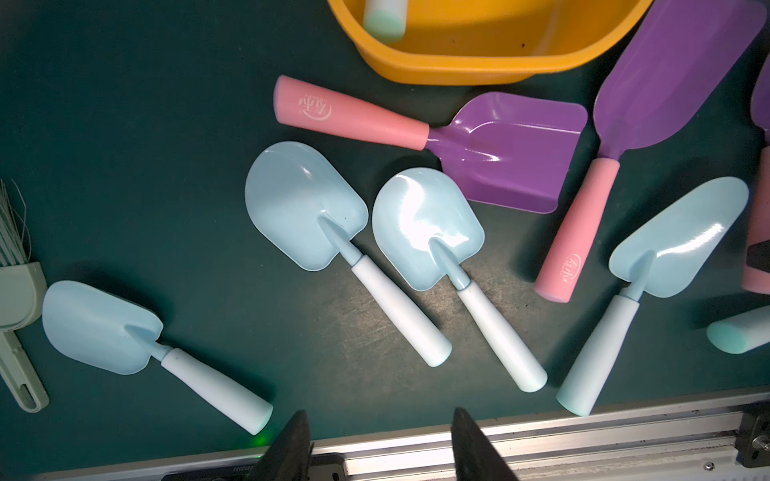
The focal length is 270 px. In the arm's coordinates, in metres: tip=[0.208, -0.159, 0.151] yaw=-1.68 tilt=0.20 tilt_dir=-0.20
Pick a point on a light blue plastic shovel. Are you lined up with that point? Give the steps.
Light blue plastic shovel: at (429, 233)
Going straight down, the gripper lands at: (378, 274)
Offset right in the picture: about 0.040 m
Offset up in the picture: about 0.031 m
Picture right, in the arm's axes = (cos(yaw), sin(yaw)) = (cos(-1.68), sin(-1.68)) = (-0.109, -0.994)
Picture up, in the arm's axes = (-sin(yaw), cos(yaw)) = (0.994, -0.109)
Move = offset right * picture right + offset up * picture up = 0.040 * (-0.109, -0.994) + 0.031 * (0.994, -0.109) = (0.026, -0.043) m
Target = tip + move = (0.208, -0.159) + (0.026, -0.043) = (0.234, -0.202) m
Length of the move = sqrt(0.026^2 + (-0.043)^2) = 0.050 m
Lined up (within 0.02 m)? 0.050 >= 0.02, so no
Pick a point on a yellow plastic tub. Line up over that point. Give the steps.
Yellow plastic tub: at (469, 42)
Going straight down, the gripper lands at: (378, 274)
Offset right in the picture: about 0.064 m
Offset up in the picture: about 0.154 m
Picture right, in the arm's axes = (cos(yaw), sin(yaw)) = (cos(-1.68), sin(-1.68)) = (-0.109, -0.994)
Picture up, in the arm's axes = (-sin(yaw), cos(yaw)) = (0.994, -0.109)
Move = offset right * picture right + offset up * picture up = 0.064 * (-0.109, -0.994) + 0.154 * (0.994, -0.109) = (0.146, -0.080) m
Target = tip + move = (0.208, -0.159) + (0.146, -0.080) = (0.354, -0.239) m
Length of the move = sqrt(0.146^2 + (-0.080)^2) = 0.166 m
Lined up before the move (within 0.02 m)? 0.166 >= 0.02, so no
